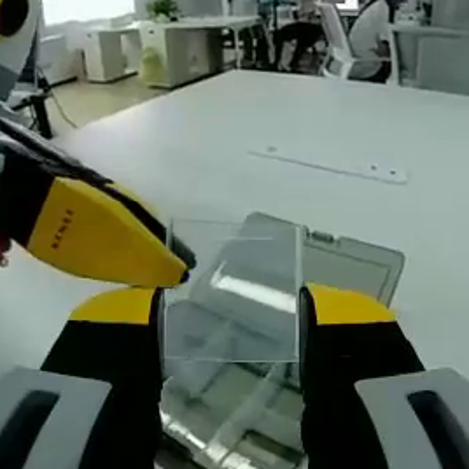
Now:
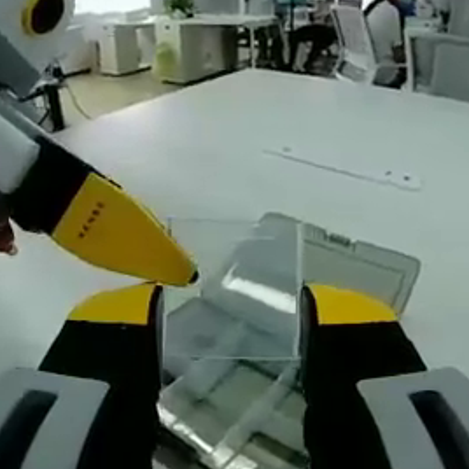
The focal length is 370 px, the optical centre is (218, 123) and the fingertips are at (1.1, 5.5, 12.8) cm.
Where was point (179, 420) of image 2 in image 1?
[174, 420]
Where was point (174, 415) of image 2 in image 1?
[168, 415]
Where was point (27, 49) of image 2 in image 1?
out of view
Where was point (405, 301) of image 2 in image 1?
[390, 295]
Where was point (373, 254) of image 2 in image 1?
[357, 250]
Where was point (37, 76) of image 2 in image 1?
[13, 82]
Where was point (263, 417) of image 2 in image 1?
[255, 415]
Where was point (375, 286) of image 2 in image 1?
[360, 281]
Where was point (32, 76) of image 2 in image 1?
[9, 82]
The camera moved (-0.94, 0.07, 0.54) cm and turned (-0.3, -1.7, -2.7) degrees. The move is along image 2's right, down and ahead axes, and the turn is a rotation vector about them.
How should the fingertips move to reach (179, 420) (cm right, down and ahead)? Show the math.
Match in image 1: (174, 420)
Lens distortion: too large to triangulate
Depth by eye ≈ 21.0 cm
Right of the camera ≈ -3.0 cm
Down from the camera ≈ 22.4 cm
From the fingertips = (right, down, depth) - fingertips = (-3.0, 22.4, 21.0) - (1.1, 5.5, 12.8) = (-4.1, 16.9, 8.2) cm
Is that point where the fingertips would close? no
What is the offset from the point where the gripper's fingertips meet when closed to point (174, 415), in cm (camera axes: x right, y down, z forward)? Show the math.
Match in image 1: (168, 415)
Lens distortion: too large to triangulate
Depth by eye ≈ 21.5 cm
Right of the camera ≈ -3.4 cm
Down from the camera ≈ 22.3 cm
From the fingertips = (right, down, depth) - fingertips = (-3.4, 22.3, 21.5) - (1.1, 5.5, 12.8) = (-4.5, 16.8, 8.7) cm
Is that point where the fingertips would close? no
